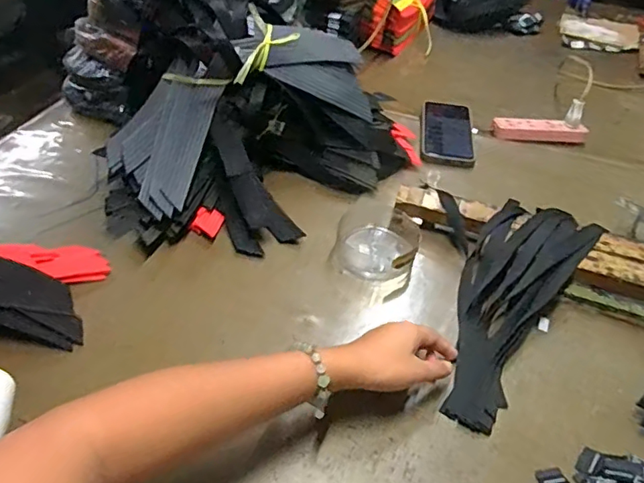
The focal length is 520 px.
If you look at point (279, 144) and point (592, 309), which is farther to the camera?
point (279, 144)

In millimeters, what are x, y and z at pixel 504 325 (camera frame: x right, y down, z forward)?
(193, 89, 577)

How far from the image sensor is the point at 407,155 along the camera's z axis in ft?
2.538

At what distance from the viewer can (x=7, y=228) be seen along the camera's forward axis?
67.6cm

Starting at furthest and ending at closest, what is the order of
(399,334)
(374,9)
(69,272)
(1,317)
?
(374,9) → (69,272) → (1,317) → (399,334)

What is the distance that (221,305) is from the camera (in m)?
0.576

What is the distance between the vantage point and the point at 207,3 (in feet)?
1.974

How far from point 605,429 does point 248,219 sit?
1.427 ft

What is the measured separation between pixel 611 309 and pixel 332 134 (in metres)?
0.396

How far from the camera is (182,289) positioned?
587 millimetres

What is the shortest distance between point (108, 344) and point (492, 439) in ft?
1.271

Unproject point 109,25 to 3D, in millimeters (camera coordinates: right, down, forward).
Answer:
(-319, -324, 758)

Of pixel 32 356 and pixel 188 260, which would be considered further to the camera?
pixel 188 260

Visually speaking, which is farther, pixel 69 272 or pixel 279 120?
pixel 279 120

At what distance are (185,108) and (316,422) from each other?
0.393 m

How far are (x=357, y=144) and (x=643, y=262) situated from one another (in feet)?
1.208

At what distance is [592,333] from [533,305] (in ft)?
0.253

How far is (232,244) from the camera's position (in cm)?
64.8

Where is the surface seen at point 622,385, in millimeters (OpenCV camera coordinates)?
(299, 143, 549)

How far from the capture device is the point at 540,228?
2.108 feet

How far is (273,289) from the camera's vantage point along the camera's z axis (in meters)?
0.602

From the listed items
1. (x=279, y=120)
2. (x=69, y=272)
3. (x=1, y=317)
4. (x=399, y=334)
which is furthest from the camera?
(x=279, y=120)

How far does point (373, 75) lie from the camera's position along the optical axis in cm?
105.6
